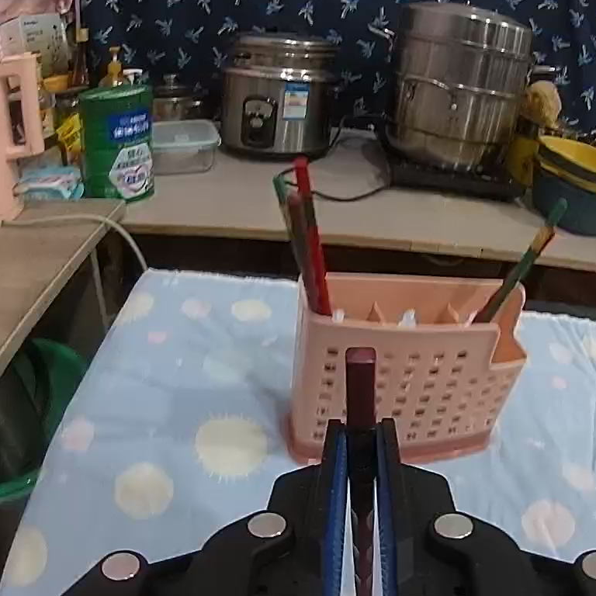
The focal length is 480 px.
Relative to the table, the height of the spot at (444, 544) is 0.257 metres.
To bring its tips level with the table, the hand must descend 0.223 metres.
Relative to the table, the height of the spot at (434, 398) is 0.071 metres.
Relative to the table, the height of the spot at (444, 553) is 0.255 metres.
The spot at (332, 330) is 0.135 metres above the table.
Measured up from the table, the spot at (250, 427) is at 0.000 metres.
